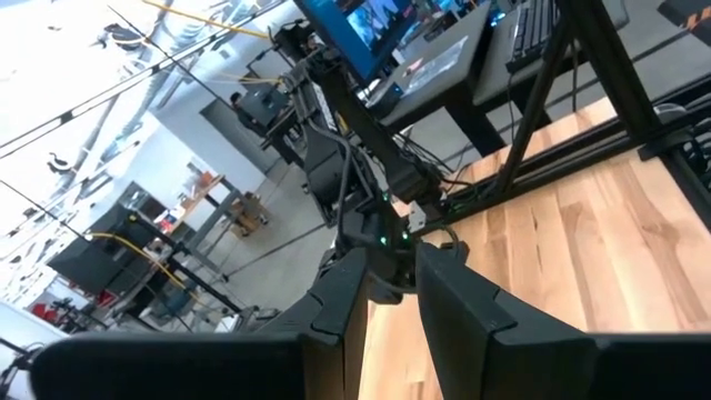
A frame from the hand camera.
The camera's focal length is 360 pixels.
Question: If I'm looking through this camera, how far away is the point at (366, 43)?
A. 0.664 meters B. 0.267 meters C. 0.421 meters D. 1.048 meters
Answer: D

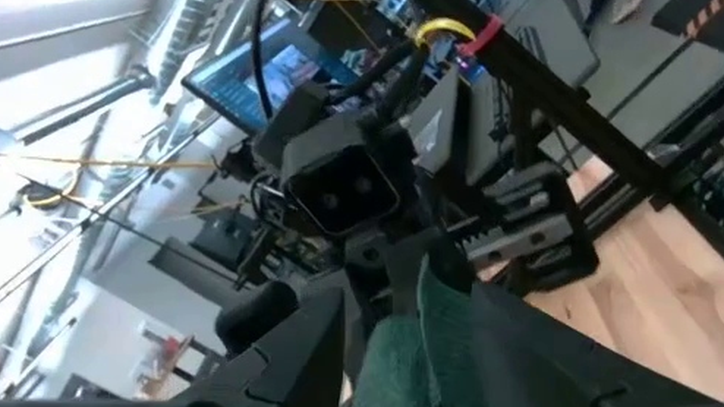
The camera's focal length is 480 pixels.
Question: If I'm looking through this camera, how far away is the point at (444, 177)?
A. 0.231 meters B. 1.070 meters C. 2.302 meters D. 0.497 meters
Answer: B

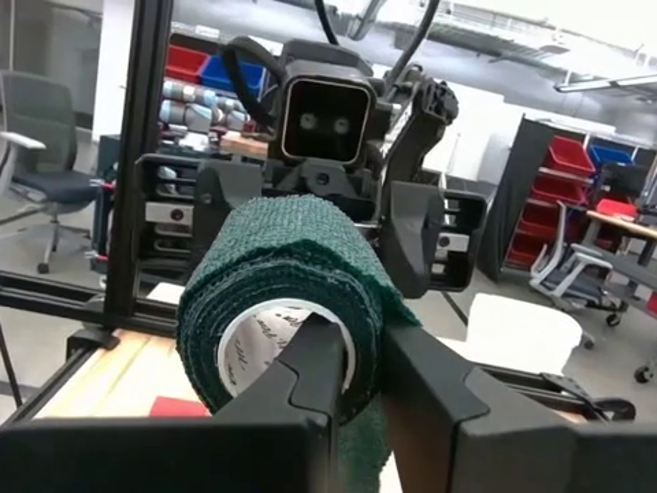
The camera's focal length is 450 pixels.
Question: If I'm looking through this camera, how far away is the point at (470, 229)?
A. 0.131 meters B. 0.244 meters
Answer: B

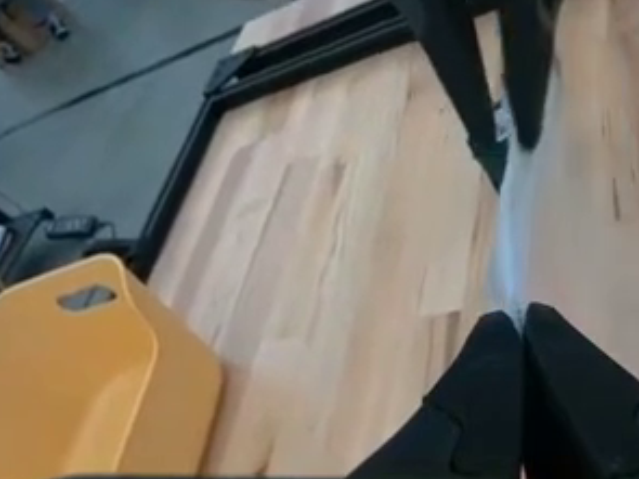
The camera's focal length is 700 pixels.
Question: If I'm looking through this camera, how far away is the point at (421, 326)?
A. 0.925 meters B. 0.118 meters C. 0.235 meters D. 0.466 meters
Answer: D

